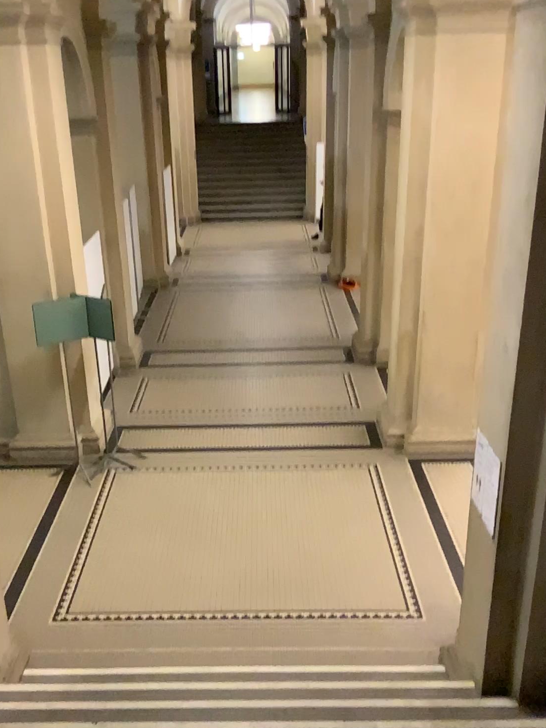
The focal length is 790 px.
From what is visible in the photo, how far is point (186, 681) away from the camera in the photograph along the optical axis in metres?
4.71

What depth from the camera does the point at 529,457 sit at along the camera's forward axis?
12.9 ft

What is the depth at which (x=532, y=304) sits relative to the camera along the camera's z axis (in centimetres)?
375

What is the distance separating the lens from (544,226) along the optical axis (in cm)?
362

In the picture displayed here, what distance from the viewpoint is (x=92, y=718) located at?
13.4 ft

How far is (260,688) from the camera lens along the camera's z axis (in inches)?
181

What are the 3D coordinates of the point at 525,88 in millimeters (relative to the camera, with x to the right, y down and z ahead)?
(1109, -1211, 3599)

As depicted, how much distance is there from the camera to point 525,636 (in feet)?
13.5

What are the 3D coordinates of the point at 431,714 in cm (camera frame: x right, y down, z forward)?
(84, 185, 413)

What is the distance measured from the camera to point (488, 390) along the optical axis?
4.36 metres

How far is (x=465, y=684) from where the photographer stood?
4.59m
